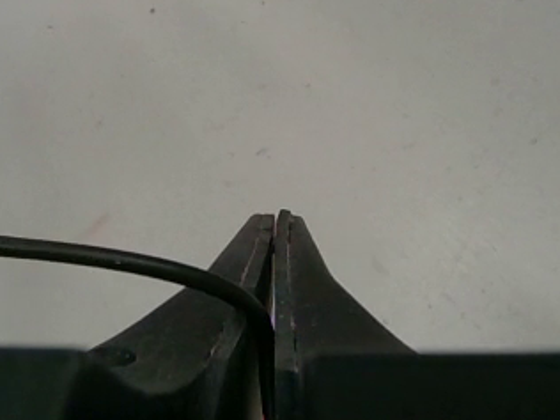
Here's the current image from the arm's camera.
Compute the depth of the point at (390, 248) in camera coordinates. Use cm.
29.0
Depth of the point at (525, 174) from the viewer, in cm?
27.6
What distance separates the point at (176, 337) from the camera, in cm?
8.4
How much farther off is the point at (73, 342) than the point at (461, 272), in cm?
8.6
How far apart, point to point, are the point at (176, 337) and the point at (73, 342), in cm?
28.8
Need to know if the point at (259, 256) is further from the camera than the point at (142, 210).
no
What's the straight distance from the point at (461, 272) over to the point at (390, 248), in cm?
3.3
What's the distance between the point at (142, 210) and the point at (259, 256), in cm?
27.4
